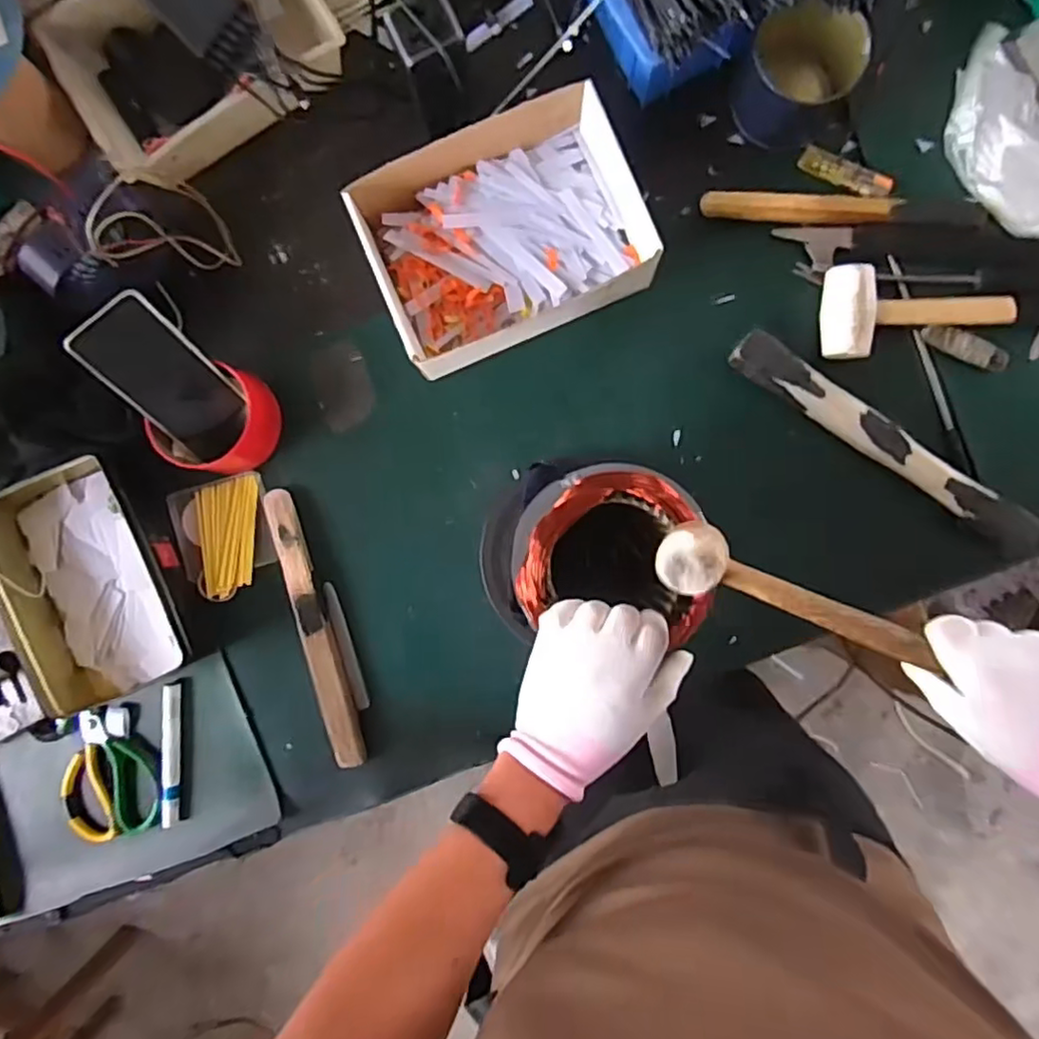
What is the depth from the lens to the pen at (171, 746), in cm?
65.0
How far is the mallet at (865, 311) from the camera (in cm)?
59.7
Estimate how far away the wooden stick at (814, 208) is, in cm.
61.5
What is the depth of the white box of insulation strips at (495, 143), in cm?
60.3
